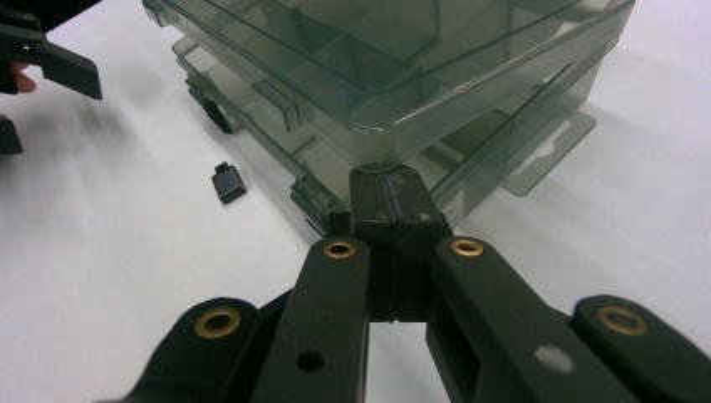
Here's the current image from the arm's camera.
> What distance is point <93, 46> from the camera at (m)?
~0.358 m
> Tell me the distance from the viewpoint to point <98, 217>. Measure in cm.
~21.9 cm
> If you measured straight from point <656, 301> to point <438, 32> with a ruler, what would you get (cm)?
~16.4 cm
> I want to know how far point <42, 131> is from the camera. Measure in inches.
~11.5 in
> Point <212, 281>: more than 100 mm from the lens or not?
yes
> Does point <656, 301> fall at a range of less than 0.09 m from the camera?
no
